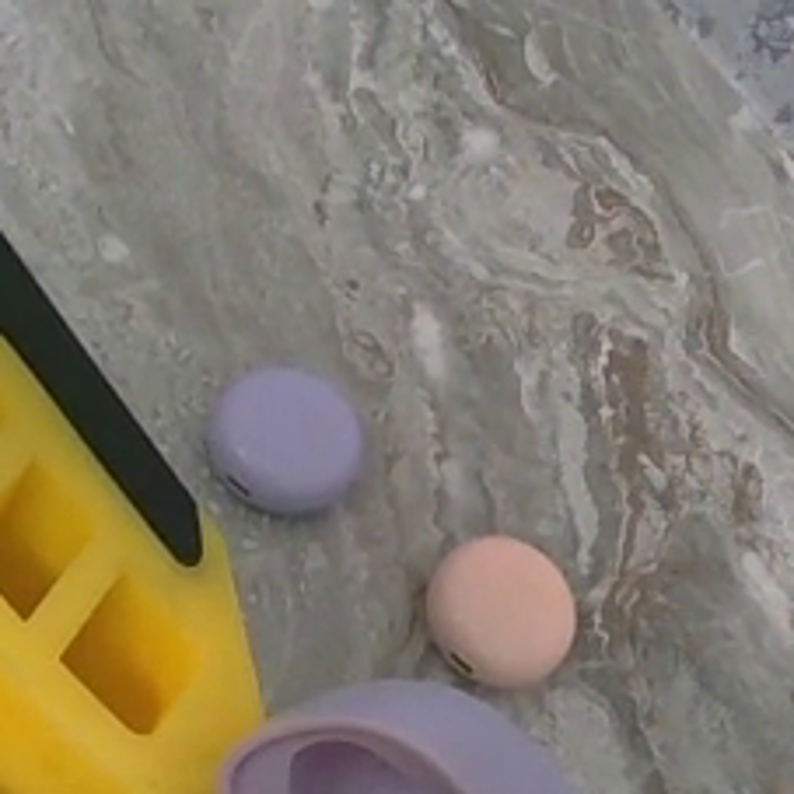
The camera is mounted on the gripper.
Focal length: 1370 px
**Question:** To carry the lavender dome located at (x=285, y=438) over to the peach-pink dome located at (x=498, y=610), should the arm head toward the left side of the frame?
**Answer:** no

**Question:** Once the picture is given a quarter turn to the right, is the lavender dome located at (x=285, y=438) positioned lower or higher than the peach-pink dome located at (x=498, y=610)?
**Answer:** higher

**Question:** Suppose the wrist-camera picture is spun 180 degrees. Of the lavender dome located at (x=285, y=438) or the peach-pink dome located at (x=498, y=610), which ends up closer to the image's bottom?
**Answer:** the lavender dome

